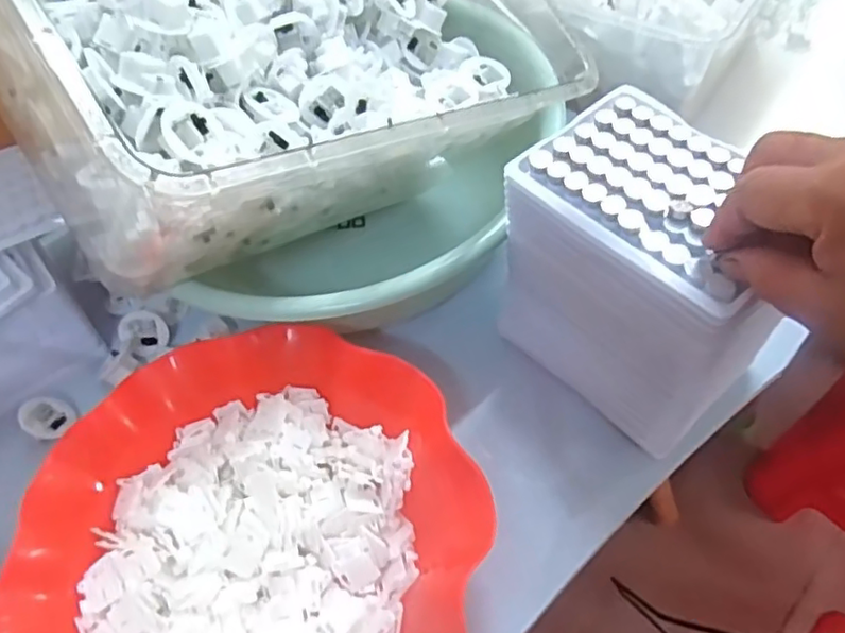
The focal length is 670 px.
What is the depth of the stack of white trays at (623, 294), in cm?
36.8
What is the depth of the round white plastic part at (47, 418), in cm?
42.5
